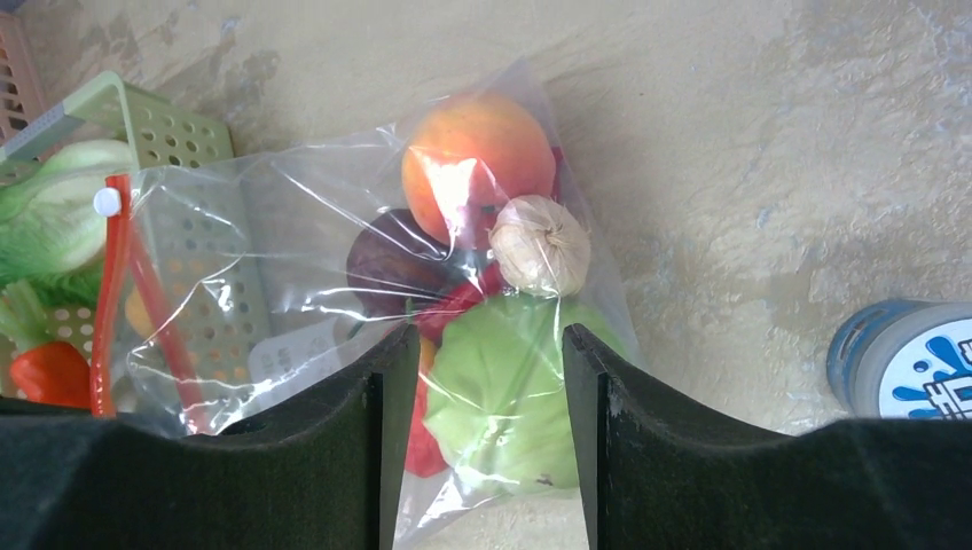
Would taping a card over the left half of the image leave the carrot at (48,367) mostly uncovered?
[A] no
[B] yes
A

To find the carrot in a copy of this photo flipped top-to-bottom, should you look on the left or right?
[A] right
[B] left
B

